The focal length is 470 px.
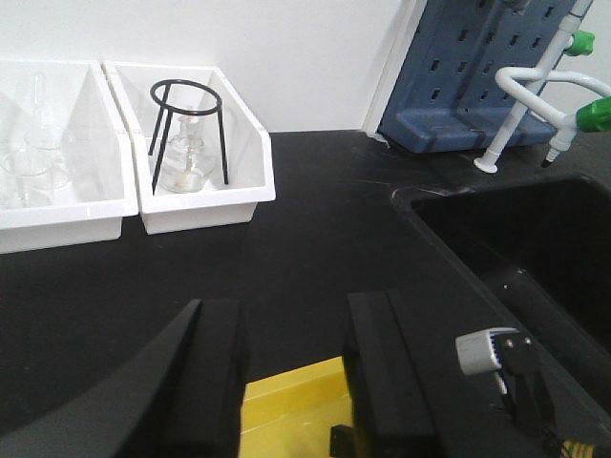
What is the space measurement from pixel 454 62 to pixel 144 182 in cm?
62.7

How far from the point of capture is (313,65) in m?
0.76

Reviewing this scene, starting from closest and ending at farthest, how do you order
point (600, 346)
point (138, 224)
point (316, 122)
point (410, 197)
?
point (138, 224) → point (410, 197) → point (316, 122) → point (600, 346)

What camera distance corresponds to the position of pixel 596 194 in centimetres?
95.6

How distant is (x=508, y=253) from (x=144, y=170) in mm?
836

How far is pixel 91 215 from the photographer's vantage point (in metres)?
0.47

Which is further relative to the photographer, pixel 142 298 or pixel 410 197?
pixel 410 197

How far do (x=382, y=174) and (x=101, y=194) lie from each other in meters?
0.44

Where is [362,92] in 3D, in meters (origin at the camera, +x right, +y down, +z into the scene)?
(0.121, -0.211, 0.844)

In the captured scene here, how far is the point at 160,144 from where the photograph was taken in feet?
1.78

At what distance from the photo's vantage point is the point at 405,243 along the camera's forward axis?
65.1 cm

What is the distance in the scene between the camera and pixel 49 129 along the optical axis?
1.999 feet

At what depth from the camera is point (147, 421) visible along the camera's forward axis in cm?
7.0

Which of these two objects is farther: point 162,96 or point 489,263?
point 489,263

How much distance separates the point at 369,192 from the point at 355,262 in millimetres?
172

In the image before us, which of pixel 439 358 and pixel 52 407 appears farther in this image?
pixel 52 407

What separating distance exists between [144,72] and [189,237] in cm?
23.8

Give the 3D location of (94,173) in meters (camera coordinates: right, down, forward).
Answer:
(-0.243, -0.045, 0.575)

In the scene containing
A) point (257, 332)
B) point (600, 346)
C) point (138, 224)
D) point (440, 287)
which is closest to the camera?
point (257, 332)

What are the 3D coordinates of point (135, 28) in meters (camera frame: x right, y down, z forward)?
(-0.201, -0.229, 0.597)

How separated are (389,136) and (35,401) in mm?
696

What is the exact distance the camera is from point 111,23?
1.907ft

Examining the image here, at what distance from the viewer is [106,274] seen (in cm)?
48.7
